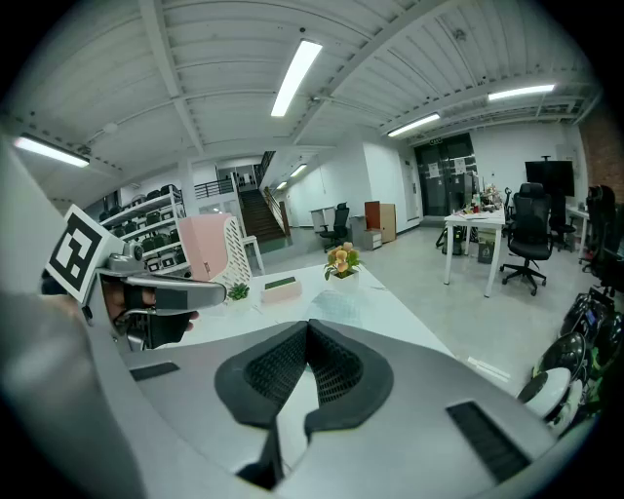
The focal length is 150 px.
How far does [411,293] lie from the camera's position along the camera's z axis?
1384mm

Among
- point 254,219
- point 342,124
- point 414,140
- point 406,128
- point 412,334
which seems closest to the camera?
point 412,334

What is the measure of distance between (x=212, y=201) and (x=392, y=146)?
5.482 m

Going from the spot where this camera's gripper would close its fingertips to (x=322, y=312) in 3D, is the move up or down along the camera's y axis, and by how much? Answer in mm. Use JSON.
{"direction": "down", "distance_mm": 92}

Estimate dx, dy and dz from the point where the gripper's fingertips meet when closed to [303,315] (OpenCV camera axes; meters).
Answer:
(-0.010, 0.129, 0.267)

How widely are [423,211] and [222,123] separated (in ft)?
18.832

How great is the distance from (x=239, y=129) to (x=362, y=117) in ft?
8.366

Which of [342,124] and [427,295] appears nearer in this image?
[427,295]

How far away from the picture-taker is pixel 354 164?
3265mm

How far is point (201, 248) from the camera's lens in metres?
0.377

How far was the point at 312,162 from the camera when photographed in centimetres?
455.0

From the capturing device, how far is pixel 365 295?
0.399 metres

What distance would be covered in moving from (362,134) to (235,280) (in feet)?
12.903

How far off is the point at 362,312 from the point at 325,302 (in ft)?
0.339

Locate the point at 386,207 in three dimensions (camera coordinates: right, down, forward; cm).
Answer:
(176.3, -92.8, 310.3)

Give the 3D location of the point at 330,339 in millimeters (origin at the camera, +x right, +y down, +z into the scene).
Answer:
(12, 56, 80)

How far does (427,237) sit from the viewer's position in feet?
9.848

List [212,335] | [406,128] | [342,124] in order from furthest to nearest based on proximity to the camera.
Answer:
[342,124] > [406,128] > [212,335]

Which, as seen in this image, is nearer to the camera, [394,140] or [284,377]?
[284,377]

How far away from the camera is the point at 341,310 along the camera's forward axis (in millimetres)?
299

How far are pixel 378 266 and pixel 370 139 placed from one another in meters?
3.011

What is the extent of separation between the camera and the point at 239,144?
263.9 cm

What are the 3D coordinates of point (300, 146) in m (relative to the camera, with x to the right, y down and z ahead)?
(-0.227, -2.516, 3.255)

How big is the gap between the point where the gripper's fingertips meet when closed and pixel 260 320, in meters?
0.338

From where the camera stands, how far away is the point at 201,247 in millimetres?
377

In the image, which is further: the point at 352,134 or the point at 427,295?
the point at 352,134

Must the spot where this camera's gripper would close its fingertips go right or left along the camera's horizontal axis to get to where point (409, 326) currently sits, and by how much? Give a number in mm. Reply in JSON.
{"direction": "right", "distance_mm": 215}
